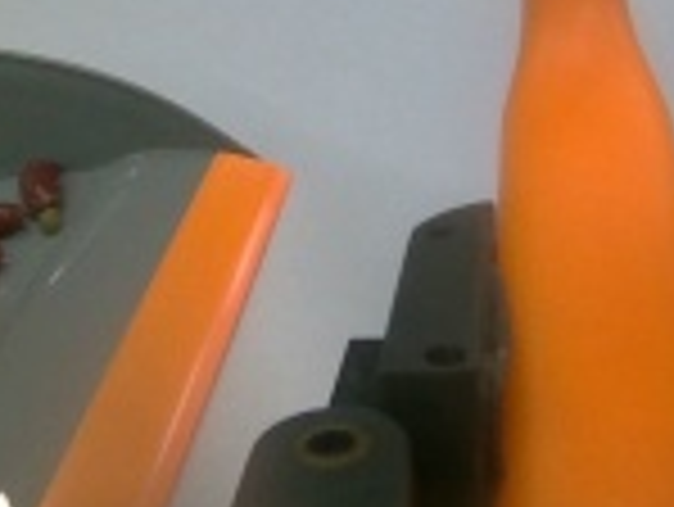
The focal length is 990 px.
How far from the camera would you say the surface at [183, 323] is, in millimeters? 188 millimeters.
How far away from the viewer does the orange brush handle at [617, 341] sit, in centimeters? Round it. 8 centimeters.
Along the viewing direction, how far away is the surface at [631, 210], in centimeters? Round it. 10 centimeters.
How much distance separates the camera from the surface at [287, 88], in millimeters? 257 millimeters.
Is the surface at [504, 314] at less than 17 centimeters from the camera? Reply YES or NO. YES.
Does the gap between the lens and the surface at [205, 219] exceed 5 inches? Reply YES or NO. YES.
